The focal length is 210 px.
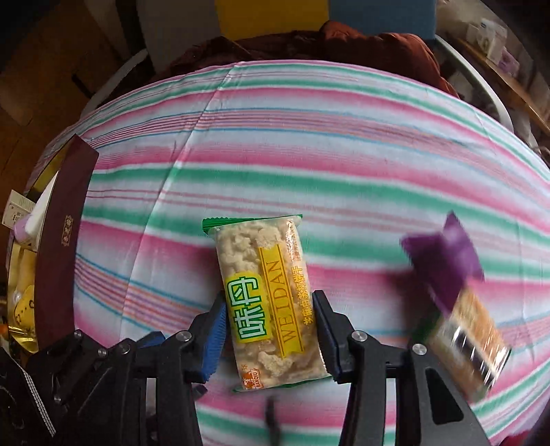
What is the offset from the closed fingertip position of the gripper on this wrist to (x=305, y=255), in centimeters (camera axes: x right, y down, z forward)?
(2.1, -2.4, 0.3)

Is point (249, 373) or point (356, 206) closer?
point (249, 373)

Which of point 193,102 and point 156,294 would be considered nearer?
point 156,294

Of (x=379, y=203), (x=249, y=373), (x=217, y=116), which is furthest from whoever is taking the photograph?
(x=217, y=116)

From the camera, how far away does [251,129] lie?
0.560 ft

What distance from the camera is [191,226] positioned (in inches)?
5.92

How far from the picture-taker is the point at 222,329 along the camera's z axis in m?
0.10

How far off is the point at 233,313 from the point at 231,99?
20.8cm

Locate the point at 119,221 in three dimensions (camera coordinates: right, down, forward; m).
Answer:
(-0.145, -0.014, 0.164)

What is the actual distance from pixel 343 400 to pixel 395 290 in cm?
7.8

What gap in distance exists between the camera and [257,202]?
0.483 feet

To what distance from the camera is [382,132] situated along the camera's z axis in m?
0.15

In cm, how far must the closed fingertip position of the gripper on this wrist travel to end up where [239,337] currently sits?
3.7

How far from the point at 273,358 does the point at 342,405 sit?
0.06 meters

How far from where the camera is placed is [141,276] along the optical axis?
144 mm

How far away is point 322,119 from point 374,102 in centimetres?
6.4

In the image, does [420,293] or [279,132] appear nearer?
[420,293]

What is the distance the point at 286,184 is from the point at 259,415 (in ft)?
0.54

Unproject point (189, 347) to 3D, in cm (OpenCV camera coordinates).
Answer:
(-3.3, 4.5, 7.2)

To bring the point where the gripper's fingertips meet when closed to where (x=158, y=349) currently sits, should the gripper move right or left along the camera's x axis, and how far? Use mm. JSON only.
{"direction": "left", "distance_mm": 46}

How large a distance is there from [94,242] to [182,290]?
0.430ft

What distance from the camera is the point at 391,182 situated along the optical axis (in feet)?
0.44

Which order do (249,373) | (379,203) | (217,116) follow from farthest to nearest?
1. (217,116)
2. (379,203)
3. (249,373)

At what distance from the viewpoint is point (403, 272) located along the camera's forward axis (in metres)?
0.12

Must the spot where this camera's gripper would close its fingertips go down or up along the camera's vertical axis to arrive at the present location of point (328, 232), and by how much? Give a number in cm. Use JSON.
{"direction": "up", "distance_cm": 3.9}

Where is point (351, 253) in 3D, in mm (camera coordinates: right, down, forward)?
(51, 11, 127)

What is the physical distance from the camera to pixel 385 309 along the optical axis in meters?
0.11
